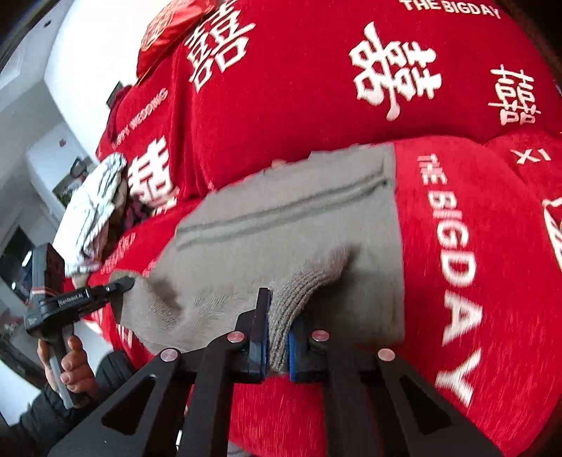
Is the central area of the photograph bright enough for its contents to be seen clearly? Yes, it is well lit.
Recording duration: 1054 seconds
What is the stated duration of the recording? 1054 seconds
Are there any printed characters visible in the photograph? Yes, there are.
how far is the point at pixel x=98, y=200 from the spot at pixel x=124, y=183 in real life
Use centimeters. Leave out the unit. 16
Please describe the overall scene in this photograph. A grey piece of fabric, which appears to be a garment, is spread over a red cloth printed with white characters and letters. Dark gripper parts extend from the bottom edge, and at the left a hand holds another dark device near the end of the grey fabric. A bundle of whitish fabric lies farther back on the left.
